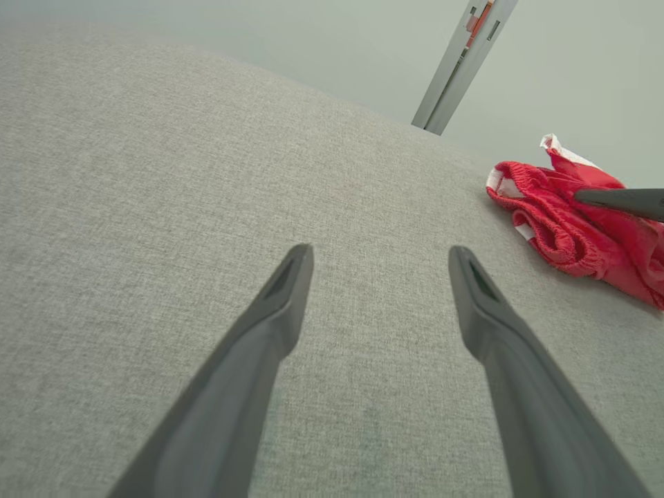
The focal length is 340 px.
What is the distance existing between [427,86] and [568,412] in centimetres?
72.6

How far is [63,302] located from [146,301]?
0.032 meters

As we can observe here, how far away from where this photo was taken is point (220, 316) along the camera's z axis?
0.168 metres

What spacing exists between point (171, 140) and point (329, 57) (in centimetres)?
51.8

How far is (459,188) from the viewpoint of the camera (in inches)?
12.40

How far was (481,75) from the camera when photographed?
25.01 inches

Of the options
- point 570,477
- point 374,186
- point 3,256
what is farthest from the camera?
point 374,186

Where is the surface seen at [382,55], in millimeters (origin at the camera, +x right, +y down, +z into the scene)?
(99, -378, 633)

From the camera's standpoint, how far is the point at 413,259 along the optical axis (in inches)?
8.95

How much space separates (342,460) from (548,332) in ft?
0.542

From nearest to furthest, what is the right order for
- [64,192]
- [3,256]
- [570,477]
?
[570,477]
[3,256]
[64,192]

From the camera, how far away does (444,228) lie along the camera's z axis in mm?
260

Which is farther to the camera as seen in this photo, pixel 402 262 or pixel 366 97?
pixel 366 97

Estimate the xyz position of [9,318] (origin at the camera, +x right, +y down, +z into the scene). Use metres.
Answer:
(-0.130, 0.028, 0.145)

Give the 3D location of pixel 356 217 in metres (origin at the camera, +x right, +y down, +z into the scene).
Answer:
(0.018, -0.023, 0.239)

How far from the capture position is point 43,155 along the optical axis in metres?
0.202

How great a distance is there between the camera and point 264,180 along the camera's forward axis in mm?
238

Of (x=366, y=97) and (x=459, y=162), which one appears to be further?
(x=366, y=97)

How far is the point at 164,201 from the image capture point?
20.2cm

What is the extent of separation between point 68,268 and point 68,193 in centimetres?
5.1

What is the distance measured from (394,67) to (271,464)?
69.2cm

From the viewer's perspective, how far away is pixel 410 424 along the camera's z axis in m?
0.160

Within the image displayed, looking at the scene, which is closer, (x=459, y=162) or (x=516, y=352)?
(x=516, y=352)
